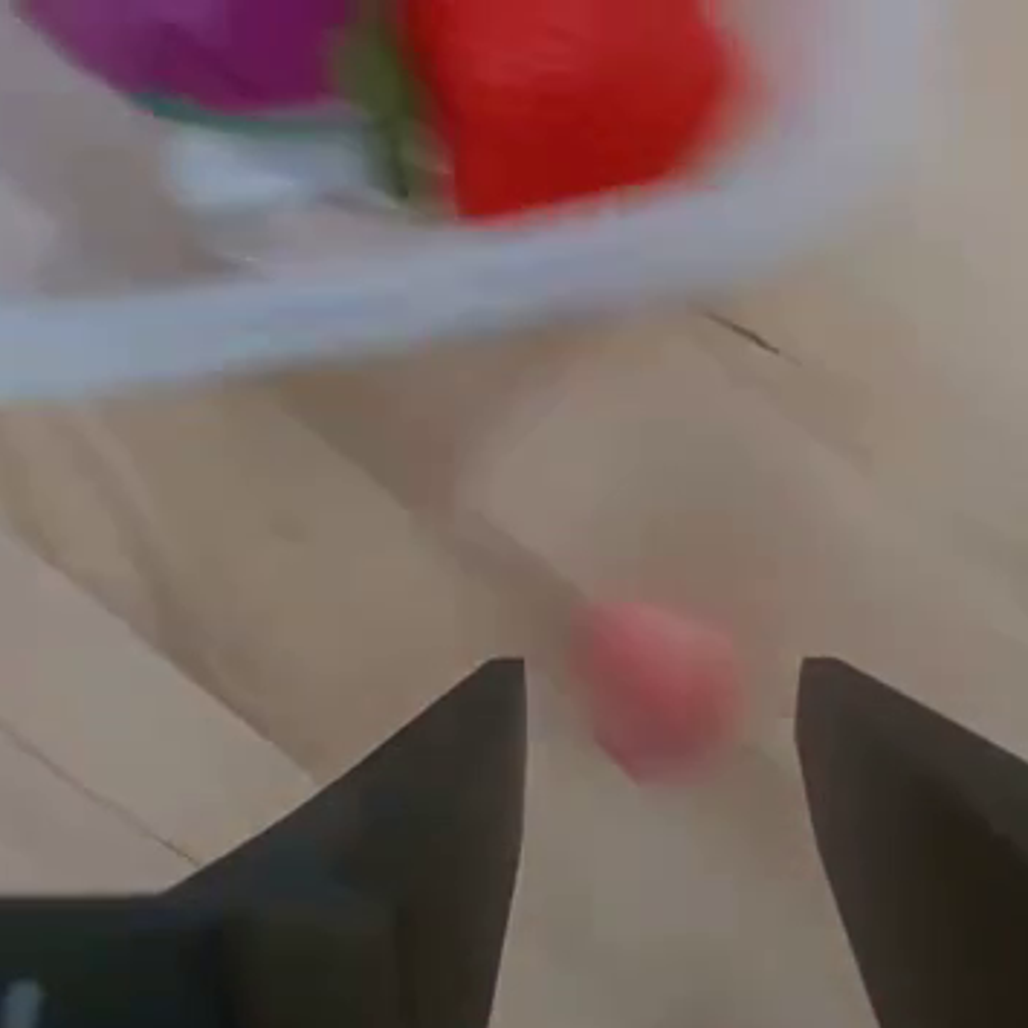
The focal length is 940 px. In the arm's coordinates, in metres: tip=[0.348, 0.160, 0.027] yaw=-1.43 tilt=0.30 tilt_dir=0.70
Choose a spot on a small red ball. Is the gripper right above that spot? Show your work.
Small red ball: at (655, 661)
Spot straight below the gripper: (692, 617)
Gap right in the image ≈ -0.005 m
Gap up in the image ≈ -0.007 m
Image right, in the arm's axes = (cos(yaw), sin(yaw)) = (cos(-1.43), sin(-1.43)) = (0.140, -0.990)
Image up, in the arm's axes = (-sin(yaw), cos(yaw)) = (0.990, 0.140)
Move = gap right × image right + gap up × image up = -0.005 × (0.140, -0.990) + (-0.007) × (0.990, 0.140) = (-0.008, 0.004) m
New position = tip + move = (0.348, 0.160) + (-0.008, 0.004) = (0.340, 0.164) m
Distance to move = √((-0.008)² + 0.004²) = 0.009 m
Lined up (within 0.02 m)? 0.009 < 0.02, so yes
